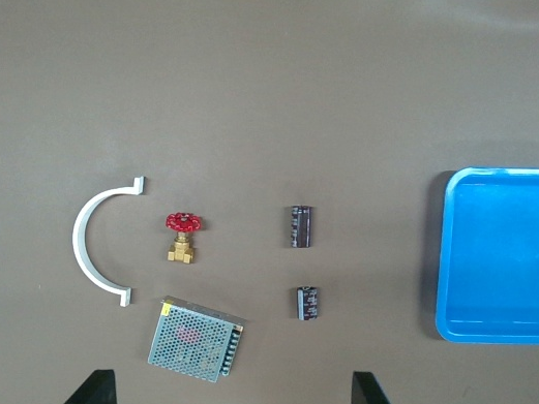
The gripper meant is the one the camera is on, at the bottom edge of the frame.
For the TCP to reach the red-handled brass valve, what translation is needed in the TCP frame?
To get to the red-handled brass valve: 9.7 cm left, 5.3 cm up and 42.9 cm forward.

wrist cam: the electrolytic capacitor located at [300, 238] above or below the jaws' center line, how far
Just 3.0 cm up.

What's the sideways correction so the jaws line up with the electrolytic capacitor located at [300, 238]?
Something like 7.1 cm right.

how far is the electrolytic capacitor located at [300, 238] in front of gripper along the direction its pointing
About 43.4 cm along the axis.

